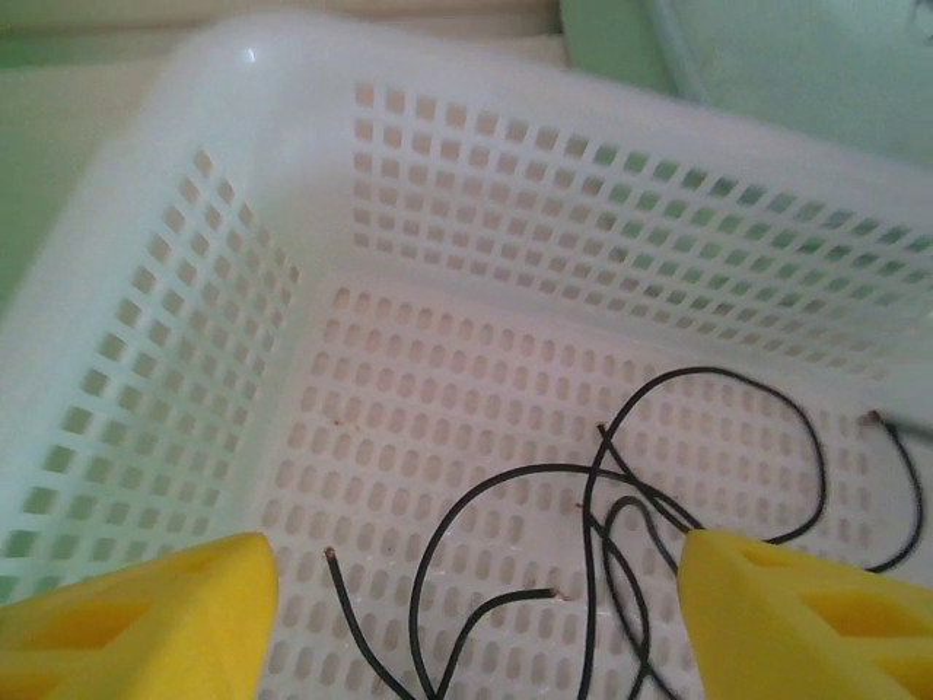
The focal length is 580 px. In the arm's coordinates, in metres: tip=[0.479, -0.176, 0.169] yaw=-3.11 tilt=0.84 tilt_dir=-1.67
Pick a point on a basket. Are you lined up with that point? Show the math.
Basket: at (251, 56)
Spot straight below the gripper: (426, 571)
Offset right in the picture ≈ -0.062 m
Offset up in the picture ≈ 0.143 m
Picture right, in the arm's axes = (cos(yaw), sin(yaw)) = (cos(-3.11), sin(-3.11)) = (-1.000, -0.032)
Picture up, in the arm's axes = (-sin(yaw), cos(yaw)) = (0.032, -1.000)
Move = offset right × picture right + offset up × picture up = -0.062 × (-1.000, -0.032) + 0.143 × (0.032, -1.000) = (0.067, -0.141) m
New position = tip + move = (0.479, -0.176) + (0.067, -0.141) = (0.546, -0.317) m
Distance to move = √(0.067² + (-0.141)²) = 0.156 m
Lined up (within 0.02 m)? 0.156 ≥ 0.02, so no
